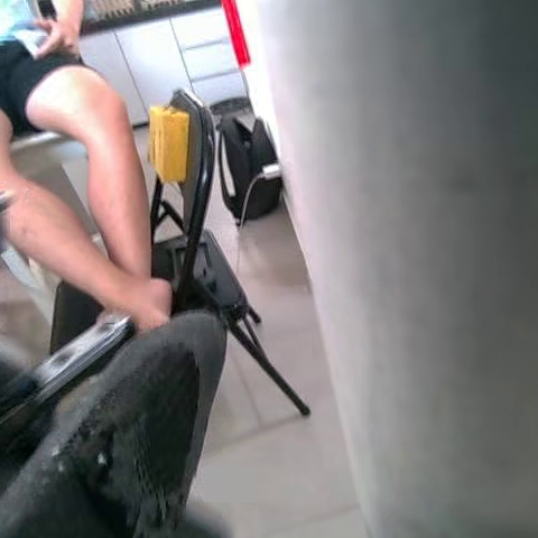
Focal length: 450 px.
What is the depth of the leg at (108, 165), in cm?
86.5
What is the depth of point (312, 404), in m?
1.051
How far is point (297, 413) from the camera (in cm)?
104.0
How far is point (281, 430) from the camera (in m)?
1.005
